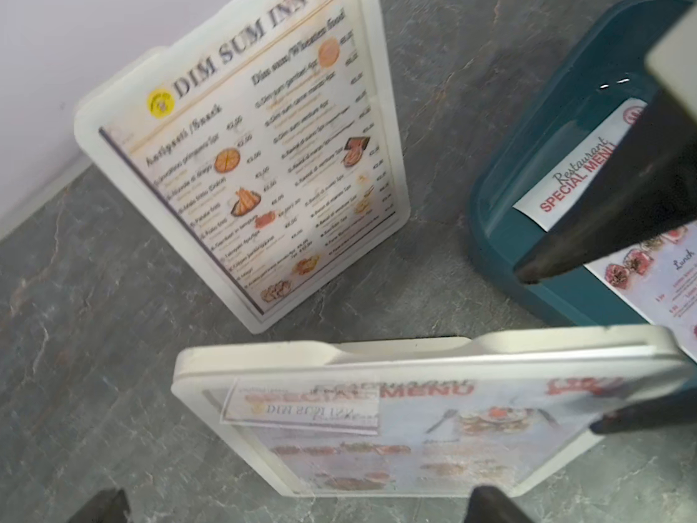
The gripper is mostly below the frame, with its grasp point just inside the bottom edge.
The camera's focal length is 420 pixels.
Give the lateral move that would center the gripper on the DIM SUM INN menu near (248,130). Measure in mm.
23 mm to the left

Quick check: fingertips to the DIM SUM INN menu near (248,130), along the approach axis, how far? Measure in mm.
185 mm

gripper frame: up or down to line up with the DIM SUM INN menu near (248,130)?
up

